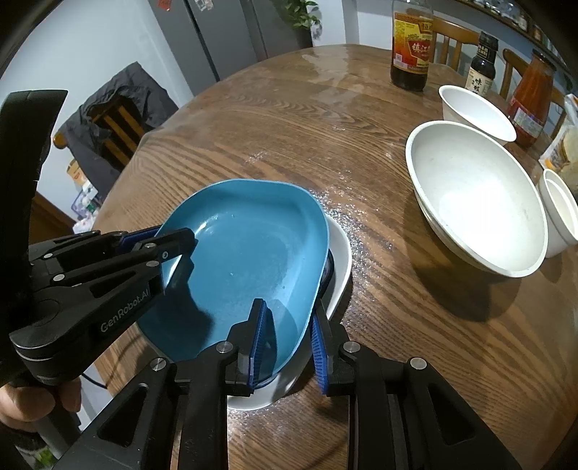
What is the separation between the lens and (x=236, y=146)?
23.9 centimetres

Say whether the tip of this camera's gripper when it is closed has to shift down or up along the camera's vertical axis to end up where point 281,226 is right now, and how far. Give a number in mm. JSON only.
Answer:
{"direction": "up", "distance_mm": 51}

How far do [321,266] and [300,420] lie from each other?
10.7 cm

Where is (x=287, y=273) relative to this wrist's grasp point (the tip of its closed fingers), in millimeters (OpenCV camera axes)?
(-1, -20, 9)

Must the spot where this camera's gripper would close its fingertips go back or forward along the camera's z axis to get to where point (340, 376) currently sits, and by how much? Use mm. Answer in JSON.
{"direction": "back", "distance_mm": 62}

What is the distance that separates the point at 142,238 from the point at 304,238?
0.114 m

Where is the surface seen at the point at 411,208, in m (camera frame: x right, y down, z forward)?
(0.106, -0.033, 0.167)

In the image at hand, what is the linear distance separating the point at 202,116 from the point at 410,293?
0.365 meters

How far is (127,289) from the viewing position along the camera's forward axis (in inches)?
2.81

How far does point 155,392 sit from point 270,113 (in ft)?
1.009

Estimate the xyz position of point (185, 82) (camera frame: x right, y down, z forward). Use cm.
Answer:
(-80.7, -131.2, 128.0)

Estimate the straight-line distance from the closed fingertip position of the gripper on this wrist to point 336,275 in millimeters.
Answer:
35

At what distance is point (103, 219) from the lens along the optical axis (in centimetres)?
24.4

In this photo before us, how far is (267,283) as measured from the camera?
138 millimetres

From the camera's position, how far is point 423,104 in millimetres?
230

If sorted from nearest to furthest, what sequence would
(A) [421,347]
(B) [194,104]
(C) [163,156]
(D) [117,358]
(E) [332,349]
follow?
(E) [332,349] < (A) [421,347] < (D) [117,358] < (C) [163,156] < (B) [194,104]

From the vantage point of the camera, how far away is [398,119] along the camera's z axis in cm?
21.9

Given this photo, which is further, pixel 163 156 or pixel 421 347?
pixel 163 156

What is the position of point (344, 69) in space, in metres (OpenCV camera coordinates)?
(0.105, -0.324, 0.301)

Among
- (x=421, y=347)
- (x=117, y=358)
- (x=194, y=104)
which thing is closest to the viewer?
(x=421, y=347)

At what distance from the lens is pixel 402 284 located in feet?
0.474

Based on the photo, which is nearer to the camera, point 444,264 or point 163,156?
point 444,264

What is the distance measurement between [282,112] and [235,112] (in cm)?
7.6

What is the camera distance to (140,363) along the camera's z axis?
14.9 centimetres

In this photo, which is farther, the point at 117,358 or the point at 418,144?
the point at 117,358

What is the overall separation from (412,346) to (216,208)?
18.0 centimetres

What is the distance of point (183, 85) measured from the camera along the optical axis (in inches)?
50.47
